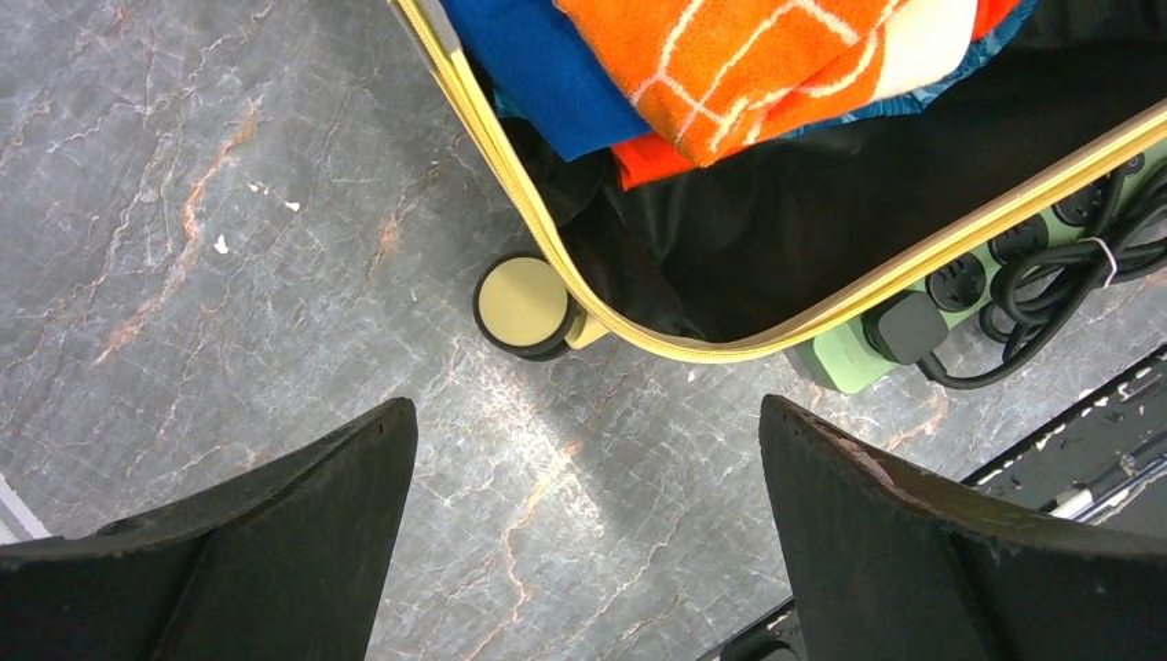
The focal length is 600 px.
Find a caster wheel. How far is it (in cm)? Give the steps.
Pixel: (525, 303)
Opposite edges: (475, 295), (574, 318)
Apparent size = sqrt((574 - 475)^2 + (318 - 295)^2) = 102 px
Real size ≈ 5.3 cm
Depth = focal length * real size / apparent size = 600 * 5.3 / 102 = 31.2 cm
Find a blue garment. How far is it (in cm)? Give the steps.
Pixel: (520, 37)
Opposite edges: (506, 95), (582, 38)
Apparent size = sqrt((582 - 506)^2 + (95 - 38)^2) = 95 px
Real size ≈ 4.3 cm
Depth = focal length * real size / apparent size = 600 * 4.3 / 95 = 27.2 cm
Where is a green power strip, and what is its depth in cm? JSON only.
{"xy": [844, 365], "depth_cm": 34.7}
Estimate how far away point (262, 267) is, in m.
0.346
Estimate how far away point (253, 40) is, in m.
0.334
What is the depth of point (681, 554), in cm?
38.0
